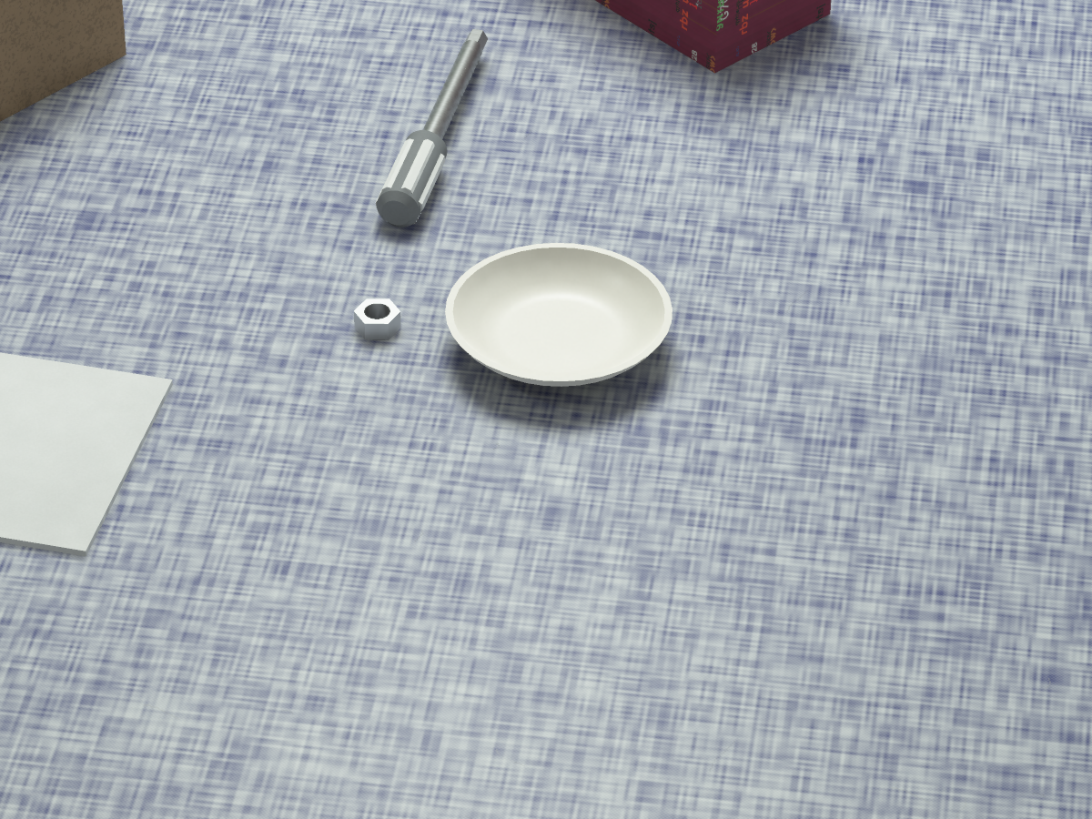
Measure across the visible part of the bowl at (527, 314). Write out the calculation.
Physical size ≈ 8.9 cm
Opposite edges: (446, 314), (672, 314)
Size in the image = 672 − 446 = 226 px
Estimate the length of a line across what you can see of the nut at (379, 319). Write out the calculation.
Physical size ≈ 1.8 cm
Opposite edges: (354, 319), (399, 319)
Size in the image = 399 − 354 = 45 px
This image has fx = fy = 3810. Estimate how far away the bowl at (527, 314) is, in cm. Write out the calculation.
Distance from the camera = focal length × physical size / size in the image = 3810 × 8.9 / 226 = 150.0 cm
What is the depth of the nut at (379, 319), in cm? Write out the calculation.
Distance from the camera = focal length × physical size / size in the image = 3810 × 1.8 / 45 = 152.4 cm
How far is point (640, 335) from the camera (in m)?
1.50
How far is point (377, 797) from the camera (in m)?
1.31
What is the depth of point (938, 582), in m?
1.40
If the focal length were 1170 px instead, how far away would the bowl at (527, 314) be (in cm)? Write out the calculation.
Distance from the camera = focal length × physical size / size in the image = 1170 × 8.9 / 226 = 46.1 cm
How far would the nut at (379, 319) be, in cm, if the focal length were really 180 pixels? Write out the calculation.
Distance from the camera = focal length × physical size / size in the image = 180 × 1.8 / 45 = 7.2 cm
